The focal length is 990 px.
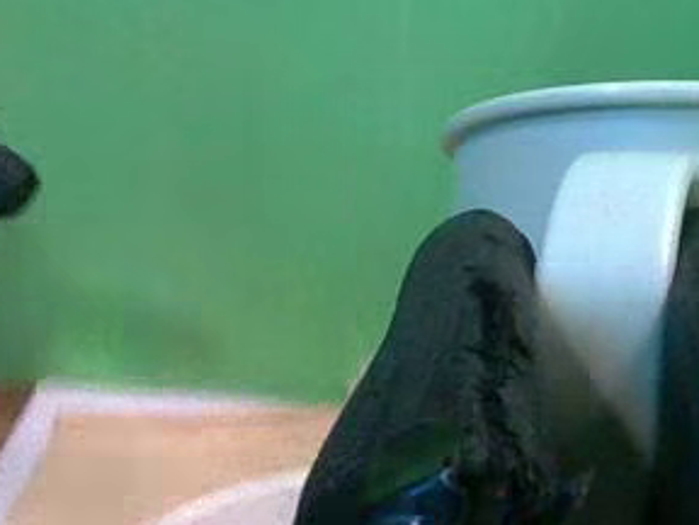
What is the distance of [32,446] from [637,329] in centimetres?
42.6

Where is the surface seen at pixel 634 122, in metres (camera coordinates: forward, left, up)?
(0.100, -0.030, 0.015)

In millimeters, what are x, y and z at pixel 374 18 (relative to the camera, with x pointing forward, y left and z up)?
(419, -11, 105)

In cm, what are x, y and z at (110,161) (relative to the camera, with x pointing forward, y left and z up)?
(46.2, 10.5, 4.6)

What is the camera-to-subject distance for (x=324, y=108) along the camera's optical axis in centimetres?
43.6

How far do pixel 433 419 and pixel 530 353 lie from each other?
12 mm

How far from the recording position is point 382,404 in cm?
7.0

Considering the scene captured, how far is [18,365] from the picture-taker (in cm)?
50.3

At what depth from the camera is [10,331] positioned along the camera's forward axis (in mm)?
498

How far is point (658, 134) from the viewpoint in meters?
0.10

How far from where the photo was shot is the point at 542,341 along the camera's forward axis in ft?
0.28

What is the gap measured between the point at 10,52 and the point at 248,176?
0.12 m

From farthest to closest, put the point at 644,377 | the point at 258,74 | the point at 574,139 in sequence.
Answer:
1. the point at 258,74
2. the point at 574,139
3. the point at 644,377

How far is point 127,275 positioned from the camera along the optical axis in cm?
47.7

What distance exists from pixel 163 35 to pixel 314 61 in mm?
66

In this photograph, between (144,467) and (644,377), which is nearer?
(644,377)

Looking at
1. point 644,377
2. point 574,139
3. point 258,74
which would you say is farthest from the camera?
point 258,74

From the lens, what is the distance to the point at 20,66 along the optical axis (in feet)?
1.50

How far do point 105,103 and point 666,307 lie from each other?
0.41 metres

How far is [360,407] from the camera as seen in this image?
2.82 inches

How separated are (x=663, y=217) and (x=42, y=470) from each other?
16.04 inches

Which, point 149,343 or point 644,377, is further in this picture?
point 149,343
